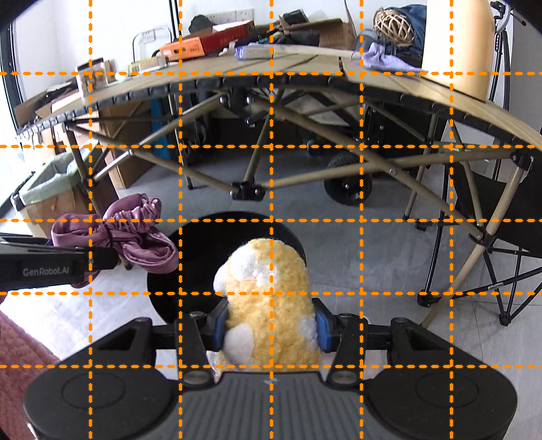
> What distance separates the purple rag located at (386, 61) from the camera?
12.4 inches
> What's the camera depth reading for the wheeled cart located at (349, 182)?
31.0 inches
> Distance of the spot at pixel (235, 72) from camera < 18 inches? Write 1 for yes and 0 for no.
1
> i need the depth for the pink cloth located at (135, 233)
8.0 inches
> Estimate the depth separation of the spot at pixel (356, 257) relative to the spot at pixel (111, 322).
5.8 inches
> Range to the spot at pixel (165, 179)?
40.7 inches
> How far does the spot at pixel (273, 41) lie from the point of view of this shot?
23.0 inches
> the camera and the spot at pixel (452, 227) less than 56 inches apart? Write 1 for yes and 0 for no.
1
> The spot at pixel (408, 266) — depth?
26.0 inches
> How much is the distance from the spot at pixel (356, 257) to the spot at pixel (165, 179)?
33.9 inches
